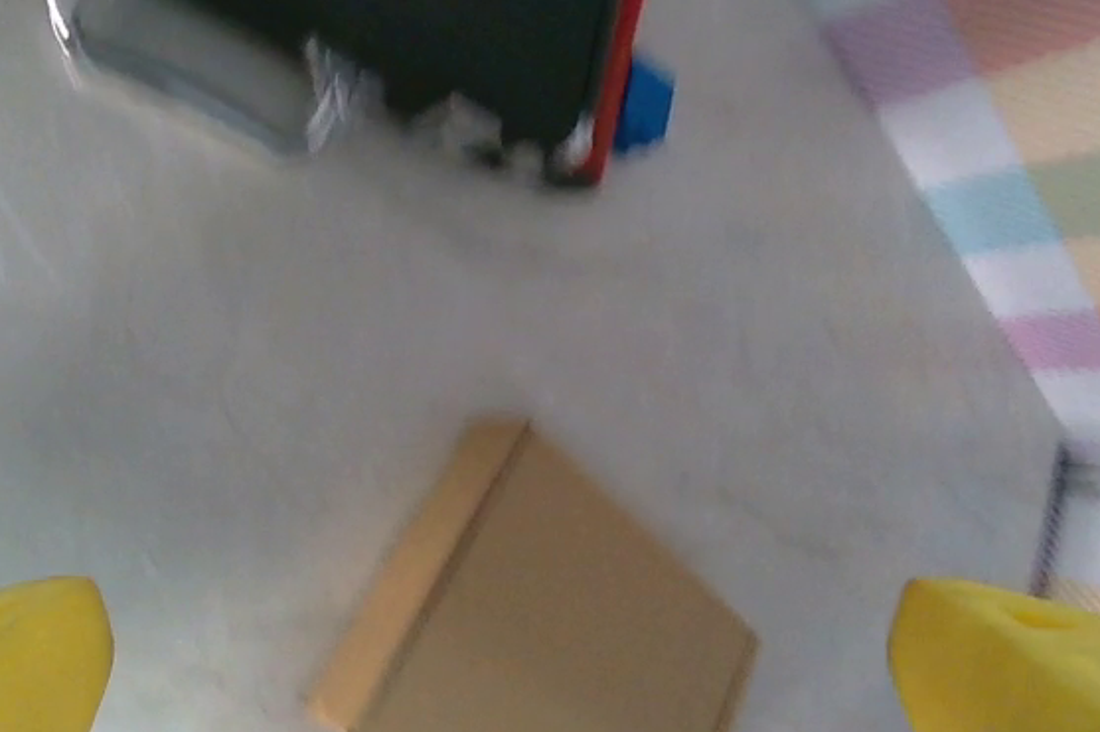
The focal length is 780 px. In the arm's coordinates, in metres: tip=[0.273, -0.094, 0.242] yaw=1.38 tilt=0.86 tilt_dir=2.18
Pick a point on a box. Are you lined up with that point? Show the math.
Box: at (534, 654)
Going straight down, the gripper lands at: (88, 492)
Gap right in the image ≈ 0.164 m
Gap up in the image ≈ -0.073 m
Image right, in the arm's axes = (cos(yaw), sin(yaw)) = (cos(1.38), sin(1.38)) = (0.190, 0.982)
Image up, in the arm's axes = (-sin(yaw), cos(yaw)) = (-0.982, 0.190)
Move = gap right · image right + gap up · image up = 0.164 · (0.190, 0.982) + (-0.073) · (-0.982, 0.190) = (0.103, 0.147) m
Target = tip + move = (0.273, -0.094) + (0.103, 0.147) = (0.376, 0.053) m
Length of the move = √(0.103² + 0.147²) = 0.179 m
Lined up (within 0.02 m)? 0.179 ≥ 0.02, so no
